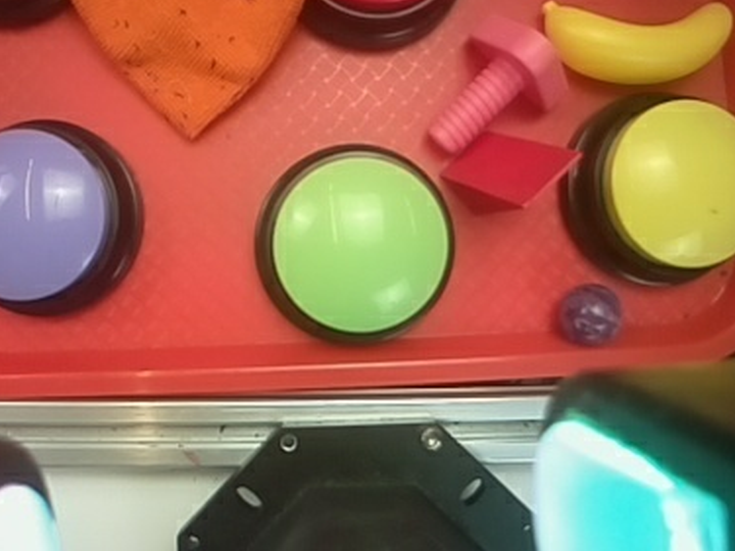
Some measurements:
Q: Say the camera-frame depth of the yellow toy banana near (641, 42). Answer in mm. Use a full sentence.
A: The yellow toy banana near (641, 42) is at a depth of 286mm.
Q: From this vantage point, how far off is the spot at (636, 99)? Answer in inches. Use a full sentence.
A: The distance between the lens and the spot at (636, 99) is 11.7in.
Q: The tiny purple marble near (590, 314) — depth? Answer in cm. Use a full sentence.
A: The distance from the camera to the tiny purple marble near (590, 314) is 28.7cm.
